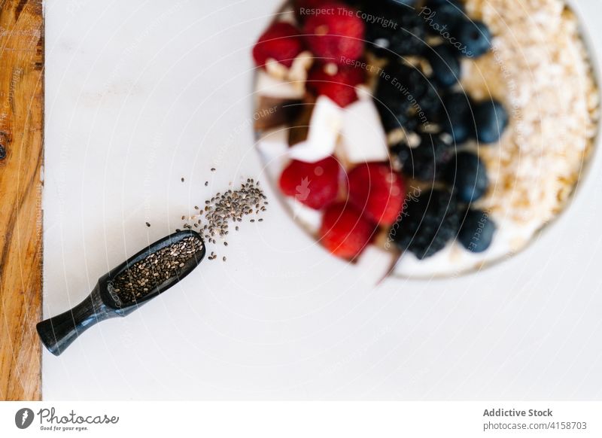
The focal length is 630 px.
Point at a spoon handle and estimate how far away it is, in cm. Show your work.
Location: (71, 323)
Edge pixels: (43, 343), (101, 302)
Apparent span = √((101 − 43)² + (343 − 302)²) = 71 px
Real span ≈ 2.7 cm
Depth = focal length × real span ÷ apparent span = 630 × 2.7 ÷ 71 = 24.0 cm
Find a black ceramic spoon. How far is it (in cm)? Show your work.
Location: (110, 300)
Edge pixels: (42, 342), (202, 238)
Apparent span = √((202 − 42)² + (342 − 238)²) = 191 px
Real span ≈ 7.3 cm
Depth = focal length × real span ÷ apparent span = 630 × 7.3 ÷ 191 = 24.1 cm
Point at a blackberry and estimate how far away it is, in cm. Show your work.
Location: (427, 223)
Edge pixels: (401, 250), (454, 196)
Apparent span = √((454 − 401)² + (250 − 196)²) = 76 px
Real span ≈ 2.8 cm
Depth = focal length × real span ÷ apparent span = 630 × 2.8 ÷ 76 = 23.2 cm
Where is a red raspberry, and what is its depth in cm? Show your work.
Location: (377, 192)
Edge pixels: (360, 164), (395, 220)
Apparent span = √((395 − 360)² + (220 − 164)²) = 66 px
Real span ≈ 2.5 cm
Depth = focal length × real span ÷ apparent span = 630 × 2.5 ÷ 66 = 23.9 cm
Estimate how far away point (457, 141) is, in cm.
23.1
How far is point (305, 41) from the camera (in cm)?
23.1
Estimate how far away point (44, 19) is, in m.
0.251
